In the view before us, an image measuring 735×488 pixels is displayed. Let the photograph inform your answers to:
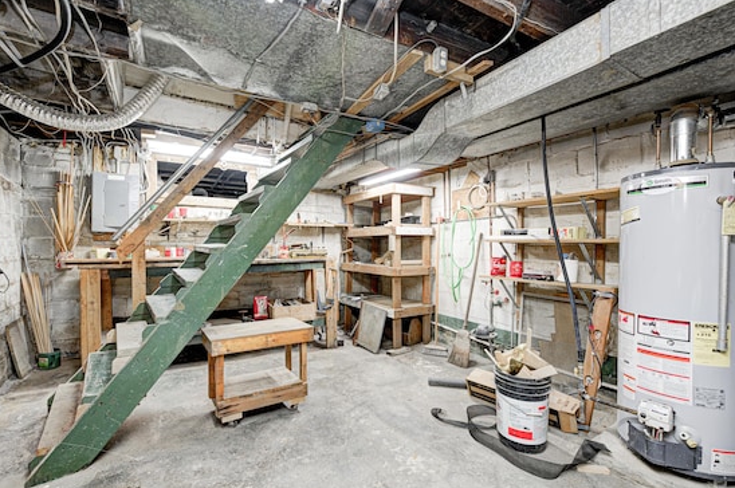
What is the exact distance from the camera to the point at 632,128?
2.71 metres

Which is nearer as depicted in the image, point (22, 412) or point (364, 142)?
point (22, 412)

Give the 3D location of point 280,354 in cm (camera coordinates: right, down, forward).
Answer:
(-106, 134, 400)

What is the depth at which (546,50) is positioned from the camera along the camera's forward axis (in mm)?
1929

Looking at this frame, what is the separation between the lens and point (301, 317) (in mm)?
4200

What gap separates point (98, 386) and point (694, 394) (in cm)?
346

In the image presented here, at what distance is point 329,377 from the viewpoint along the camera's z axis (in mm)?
3313

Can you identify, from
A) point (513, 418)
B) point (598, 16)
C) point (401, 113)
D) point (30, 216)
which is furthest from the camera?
point (30, 216)

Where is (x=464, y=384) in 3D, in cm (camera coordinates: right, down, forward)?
(89, 130, 314)

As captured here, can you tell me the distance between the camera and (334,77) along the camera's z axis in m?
2.16

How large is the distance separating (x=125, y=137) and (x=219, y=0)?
298 cm

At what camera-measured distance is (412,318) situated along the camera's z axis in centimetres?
447

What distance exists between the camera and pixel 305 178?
244cm

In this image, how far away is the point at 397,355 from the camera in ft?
13.1

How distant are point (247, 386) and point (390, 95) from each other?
8.09 ft

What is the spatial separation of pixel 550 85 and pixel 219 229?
2.56 m

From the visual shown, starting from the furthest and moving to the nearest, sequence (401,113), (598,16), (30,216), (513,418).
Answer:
(30,216)
(401,113)
(513,418)
(598,16)

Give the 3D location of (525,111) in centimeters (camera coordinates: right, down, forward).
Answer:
(104, -88, 234)

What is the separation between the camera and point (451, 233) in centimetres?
421

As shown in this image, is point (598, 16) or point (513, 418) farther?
point (513, 418)

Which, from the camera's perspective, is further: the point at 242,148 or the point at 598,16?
the point at 242,148

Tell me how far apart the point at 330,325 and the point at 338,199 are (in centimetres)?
207

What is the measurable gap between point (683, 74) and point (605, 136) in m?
1.05
